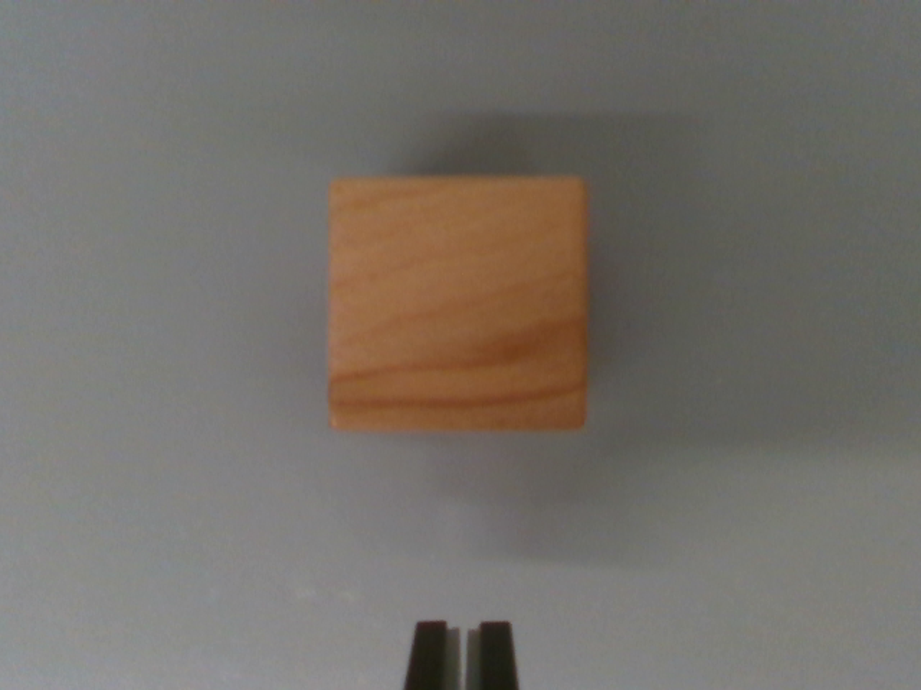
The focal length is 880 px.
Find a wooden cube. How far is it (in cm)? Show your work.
Pixel: (458, 273)
Endpoints: (330, 303), (586, 303)
Apparent size = 586 - 330 = 256 px
Real size ≈ 4.3 cm
Distance = focal length * real size / apparent size = 880 * 4.3 / 256 = 14.8 cm
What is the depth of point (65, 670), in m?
0.194
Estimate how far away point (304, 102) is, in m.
0.190
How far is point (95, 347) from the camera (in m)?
0.192
